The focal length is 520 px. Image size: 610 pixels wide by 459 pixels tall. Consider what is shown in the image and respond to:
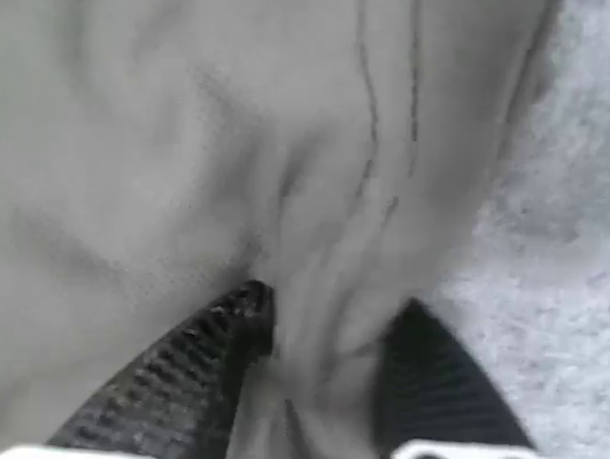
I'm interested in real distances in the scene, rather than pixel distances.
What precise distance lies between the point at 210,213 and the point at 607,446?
0.451 ft

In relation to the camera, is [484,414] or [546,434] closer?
[484,414]

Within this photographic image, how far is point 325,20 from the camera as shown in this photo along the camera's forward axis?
9.9cm

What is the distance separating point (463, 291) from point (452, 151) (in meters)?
0.04

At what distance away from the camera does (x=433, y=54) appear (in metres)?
0.10

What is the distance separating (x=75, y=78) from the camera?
0.355ft

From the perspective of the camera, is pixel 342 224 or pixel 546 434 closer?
pixel 342 224

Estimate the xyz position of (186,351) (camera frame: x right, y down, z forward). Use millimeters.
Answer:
(-24, 24, 104)

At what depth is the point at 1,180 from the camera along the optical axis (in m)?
0.12

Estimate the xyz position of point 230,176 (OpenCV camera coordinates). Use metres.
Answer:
(-0.017, -0.012, 0.115)

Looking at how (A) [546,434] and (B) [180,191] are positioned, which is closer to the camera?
(B) [180,191]

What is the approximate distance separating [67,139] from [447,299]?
9.6 cm

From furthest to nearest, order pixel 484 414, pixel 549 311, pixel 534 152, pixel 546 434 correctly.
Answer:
1. pixel 546 434
2. pixel 549 311
3. pixel 534 152
4. pixel 484 414

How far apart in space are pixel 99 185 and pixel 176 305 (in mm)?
35

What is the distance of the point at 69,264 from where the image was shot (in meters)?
0.13

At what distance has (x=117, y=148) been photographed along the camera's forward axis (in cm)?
11.4

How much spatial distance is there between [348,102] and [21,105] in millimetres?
70

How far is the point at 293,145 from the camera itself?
4.34 inches

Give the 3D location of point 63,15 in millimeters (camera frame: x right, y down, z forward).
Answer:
(-47, -42, 103)

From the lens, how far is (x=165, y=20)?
101 mm

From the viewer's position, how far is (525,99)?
0.335ft

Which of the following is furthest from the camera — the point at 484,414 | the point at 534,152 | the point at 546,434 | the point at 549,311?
the point at 546,434

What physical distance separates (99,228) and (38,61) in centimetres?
3.8
